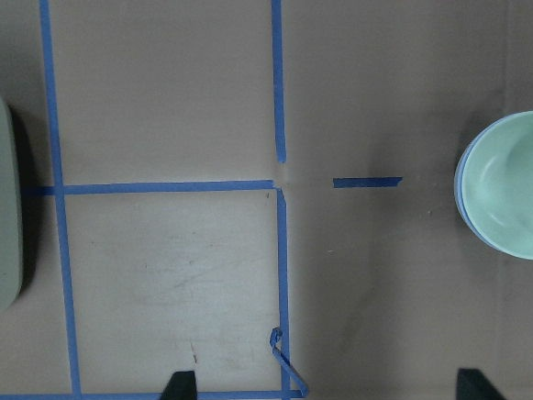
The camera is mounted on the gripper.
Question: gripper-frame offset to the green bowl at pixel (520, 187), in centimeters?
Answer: 22.3cm to the right, 6.3cm up, 29.2cm forward

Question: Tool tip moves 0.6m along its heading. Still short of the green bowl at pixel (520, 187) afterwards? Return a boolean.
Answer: False

